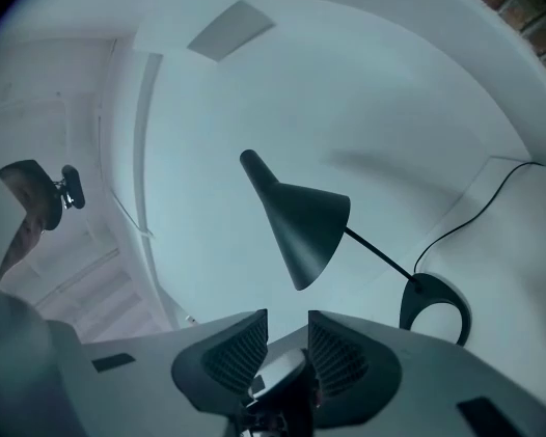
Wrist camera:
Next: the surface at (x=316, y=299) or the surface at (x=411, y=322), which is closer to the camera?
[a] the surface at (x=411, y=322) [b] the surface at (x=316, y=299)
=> [a]
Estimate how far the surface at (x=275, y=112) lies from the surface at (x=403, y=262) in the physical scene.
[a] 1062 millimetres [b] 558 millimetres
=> [b]
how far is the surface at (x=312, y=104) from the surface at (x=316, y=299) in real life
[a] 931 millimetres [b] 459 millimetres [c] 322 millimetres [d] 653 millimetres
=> [d]
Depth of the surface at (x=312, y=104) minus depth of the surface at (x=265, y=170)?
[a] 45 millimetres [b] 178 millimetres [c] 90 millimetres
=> [c]
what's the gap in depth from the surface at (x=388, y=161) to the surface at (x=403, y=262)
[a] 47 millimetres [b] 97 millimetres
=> [a]
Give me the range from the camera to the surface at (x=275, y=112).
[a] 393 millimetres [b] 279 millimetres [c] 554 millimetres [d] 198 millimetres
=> [a]
